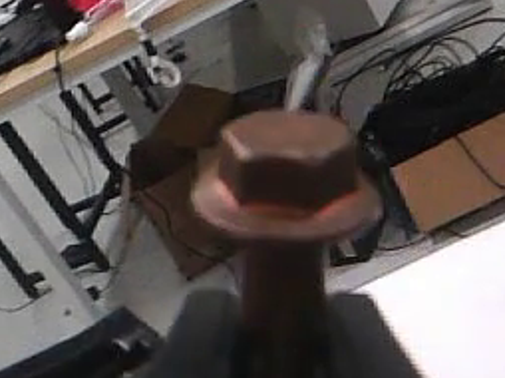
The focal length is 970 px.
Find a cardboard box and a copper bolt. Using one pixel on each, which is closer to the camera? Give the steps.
Cardboard box: at (492, 160), depth ≈ 202.0 cm
Copper bolt: at (285, 189), depth ≈ 10.1 cm
Depths: 10.1 < 202.0
Closer: copper bolt
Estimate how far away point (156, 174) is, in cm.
248.2
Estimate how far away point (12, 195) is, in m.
2.064
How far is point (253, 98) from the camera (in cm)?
228.6
